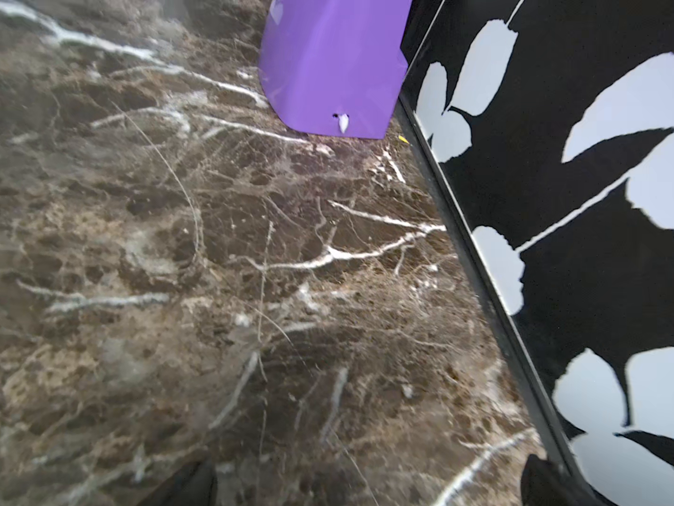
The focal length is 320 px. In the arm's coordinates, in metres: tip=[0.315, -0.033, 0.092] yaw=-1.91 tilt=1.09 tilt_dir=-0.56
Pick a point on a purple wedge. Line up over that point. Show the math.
Purple wedge: pixel (333, 64)
Going straight down, the gripper lands at: (302, 489)
Error right in the picture ≈ -0.024 m, ignoring height (the point only appears right of the landing spot because of the viewpoint)
Error up in the picture ≈ 0.246 m
Picture right, in the arm's axes = (cos(yaw), sin(yaw)) = (cos(-1.91), sin(-1.91)) = (-0.333, -0.943)
Picture up, in the arm's axes = (-sin(yaw), cos(yaw)) = (0.943, -0.333)
Move = error right × picture right + error up × picture up = -0.024 × (-0.333, -0.943) + 0.246 × (0.943, -0.333) = (0.240, -0.059) m
New position = tip + move = (0.315, -0.033) + (0.240, -0.059) = (0.555, -0.092) m
Length of the move = √(0.240² + (-0.059)²) = 0.247 m
Lined up already (within 0.02 m)? 0.247 ≥ 0.02, so no
